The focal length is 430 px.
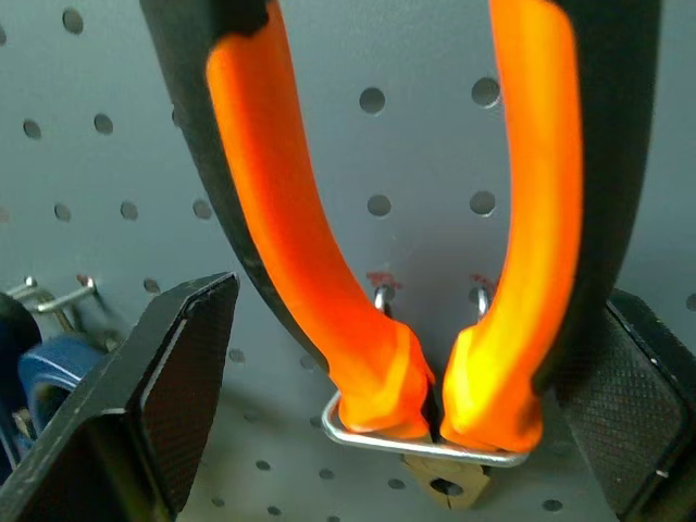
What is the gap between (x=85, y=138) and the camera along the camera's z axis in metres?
0.128

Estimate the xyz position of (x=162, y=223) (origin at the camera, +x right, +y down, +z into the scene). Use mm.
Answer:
(-56, -12, 134)

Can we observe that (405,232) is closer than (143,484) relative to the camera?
No

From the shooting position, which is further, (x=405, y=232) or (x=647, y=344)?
(x=405, y=232)

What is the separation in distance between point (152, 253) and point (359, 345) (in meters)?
0.093

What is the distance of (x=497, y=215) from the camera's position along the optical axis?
11.3cm

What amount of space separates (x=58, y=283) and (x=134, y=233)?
42mm

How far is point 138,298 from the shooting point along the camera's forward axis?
148 millimetres

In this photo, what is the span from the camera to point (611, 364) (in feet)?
0.235

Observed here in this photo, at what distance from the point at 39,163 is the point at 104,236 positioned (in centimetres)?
3.0

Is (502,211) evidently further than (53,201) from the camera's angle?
No

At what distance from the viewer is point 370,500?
0.528 feet

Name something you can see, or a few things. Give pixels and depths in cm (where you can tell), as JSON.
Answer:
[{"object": "wire hook", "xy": [359, 436]}, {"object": "orange-and-black pliers", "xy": [293, 239], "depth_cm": 5.8}]

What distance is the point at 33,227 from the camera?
146mm

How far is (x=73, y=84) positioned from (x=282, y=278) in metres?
0.107

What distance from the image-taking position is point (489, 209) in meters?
0.113

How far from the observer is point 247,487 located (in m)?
0.177

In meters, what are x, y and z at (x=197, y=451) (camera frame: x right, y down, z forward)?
(-0.025, 0.034, 0.074)
